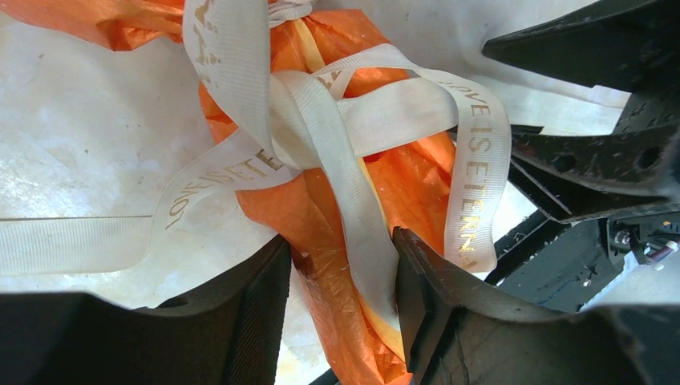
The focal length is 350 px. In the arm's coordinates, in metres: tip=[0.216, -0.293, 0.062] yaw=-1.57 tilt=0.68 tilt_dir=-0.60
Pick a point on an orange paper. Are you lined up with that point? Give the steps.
Orange paper: at (406, 160)
Spot straight below the gripper: (345, 237)
Offset right in the picture ≈ 0.035 m
Offset up in the picture ≈ 0.028 m
Picture right, in the arm's axes = (cos(yaw), sin(yaw)) = (cos(-1.57), sin(-1.57)) = (0.001, -1.000)
Picture up, in the arm's axes = (-sin(yaw), cos(yaw)) = (1.000, 0.001)
Move = offset right × picture right + offset up × picture up = 0.035 × (0.001, -1.000) + 0.028 × (1.000, 0.001) = (0.028, -0.035) m
Goal = tip + move = (0.216, -0.293) + (0.028, -0.035) = (0.244, -0.328) m
Distance to move = √(0.028² + (-0.035)²) = 0.045 m
Lined up (within 0.02 m)? 0.045 ≥ 0.02, so no
